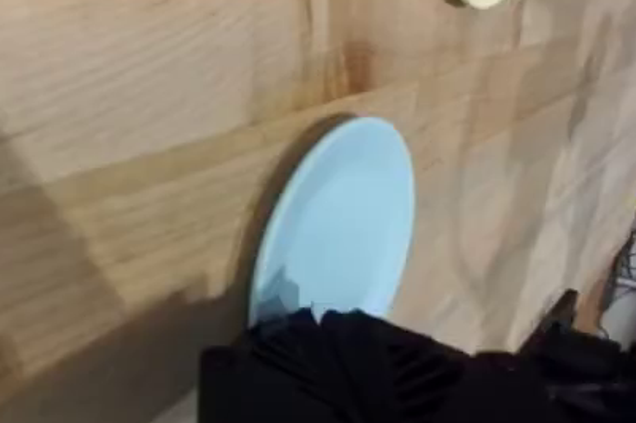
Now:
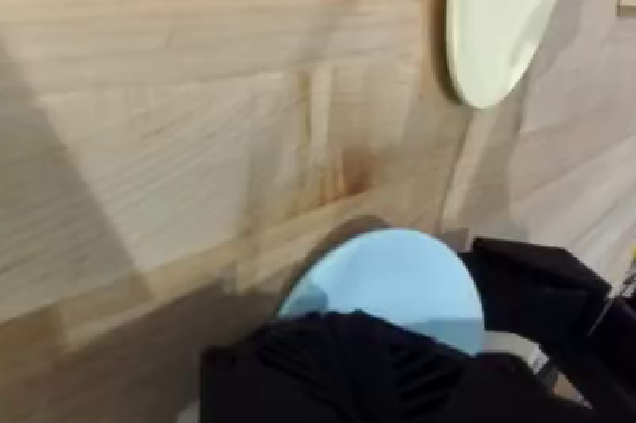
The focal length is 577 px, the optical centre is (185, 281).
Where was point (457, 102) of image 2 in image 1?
[456, 1]
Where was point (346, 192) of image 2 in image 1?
[350, 90]
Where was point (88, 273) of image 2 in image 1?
[101, 147]
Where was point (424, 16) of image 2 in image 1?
out of view
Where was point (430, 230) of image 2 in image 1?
[436, 140]
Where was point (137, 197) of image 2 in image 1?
[144, 71]
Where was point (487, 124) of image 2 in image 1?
[487, 31]
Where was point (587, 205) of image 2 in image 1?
[593, 131]
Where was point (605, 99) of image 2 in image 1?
[606, 16]
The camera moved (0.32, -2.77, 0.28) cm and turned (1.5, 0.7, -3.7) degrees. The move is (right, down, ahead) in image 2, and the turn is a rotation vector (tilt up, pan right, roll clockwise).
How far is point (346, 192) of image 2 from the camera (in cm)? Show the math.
Same point in image 1: (350, 90)
Lens distortion: small
With the camera's turn undone = (350, 90) rotated by (-1.5, -0.7, 3.7) degrees = (352, 118)
Disparity in y = 118 - 192 = -74 px
Pixels from centre = 118 - 281 = -163 px
Depth = (focal length * move down - pixels from centre * move ahead) / disparity = (577 * (-2.77) - (-163) * 0.28) / (-74) = (-1598.29 - (-45.64)) / (-74) = -1552.65 / (-74) = 21.0 cm
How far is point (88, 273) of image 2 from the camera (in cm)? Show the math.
Same point in image 1: (101, 147)
Lens distortion: small
With the camera's turn undone = (101, 147) rotated by (-1.5, -0.7, 3.7) degrees = (103, 157)
Disparity in y = 157 - 273 = -116 px
Pixels from centre = 157 - 281 = -124 px
Depth = (focal length * move down - pixels from centre * move ahead) / disparity = (577 * (-2.77) - (-124) * 0.28) / (-116) = (-1598.29 - (-34.72)) / (-116) = -1563.57 / (-116) = 13.5 cm
